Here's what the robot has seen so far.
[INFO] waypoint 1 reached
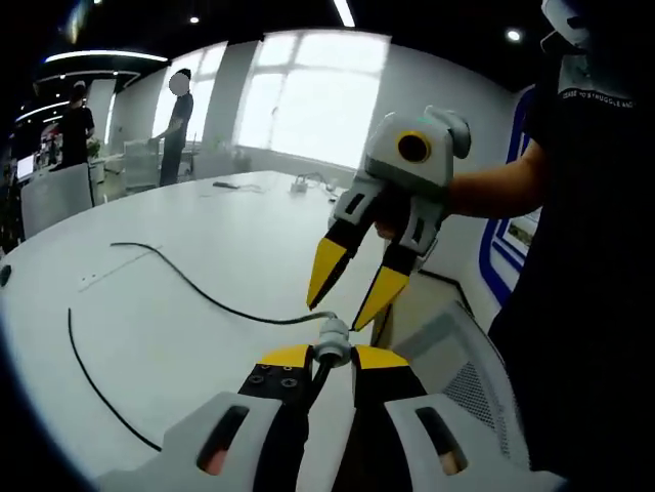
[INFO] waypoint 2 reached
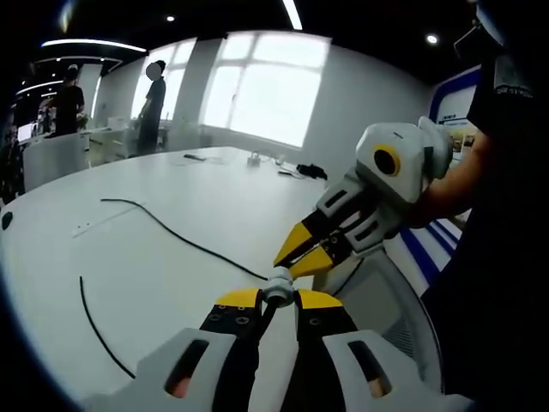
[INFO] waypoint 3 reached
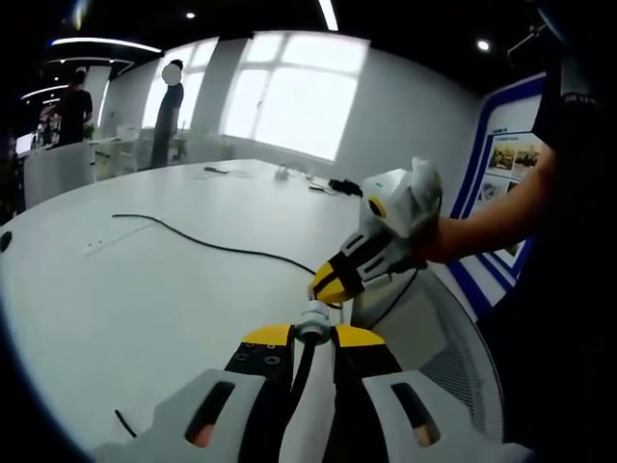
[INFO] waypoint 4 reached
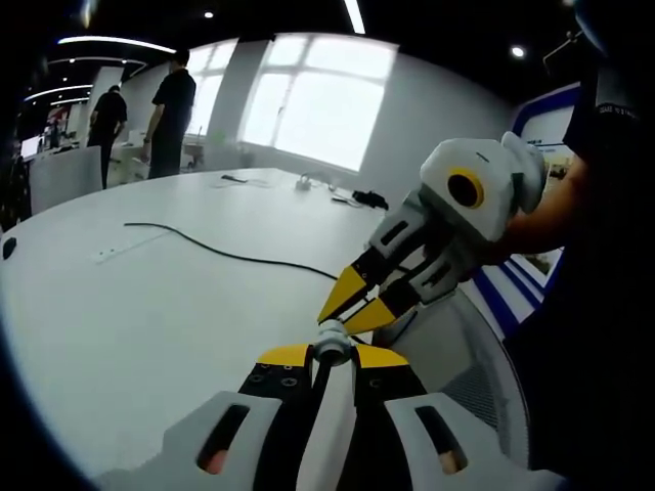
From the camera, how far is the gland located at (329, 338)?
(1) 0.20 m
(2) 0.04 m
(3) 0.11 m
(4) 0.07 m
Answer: 3
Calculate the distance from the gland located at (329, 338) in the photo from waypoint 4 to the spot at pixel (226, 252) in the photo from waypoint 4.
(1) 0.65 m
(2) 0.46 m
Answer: 2
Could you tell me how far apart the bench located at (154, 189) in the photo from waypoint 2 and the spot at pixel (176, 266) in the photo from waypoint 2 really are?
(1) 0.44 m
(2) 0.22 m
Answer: 1
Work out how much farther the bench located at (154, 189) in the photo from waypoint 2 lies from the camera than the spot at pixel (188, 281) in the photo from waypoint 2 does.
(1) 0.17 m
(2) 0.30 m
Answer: 2
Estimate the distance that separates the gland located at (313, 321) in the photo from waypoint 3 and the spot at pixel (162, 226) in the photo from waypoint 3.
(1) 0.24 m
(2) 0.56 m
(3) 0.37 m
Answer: 2
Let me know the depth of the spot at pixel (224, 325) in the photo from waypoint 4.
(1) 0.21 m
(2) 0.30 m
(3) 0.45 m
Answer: 2
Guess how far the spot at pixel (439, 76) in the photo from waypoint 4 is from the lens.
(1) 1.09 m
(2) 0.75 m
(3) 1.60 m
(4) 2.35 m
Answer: 3
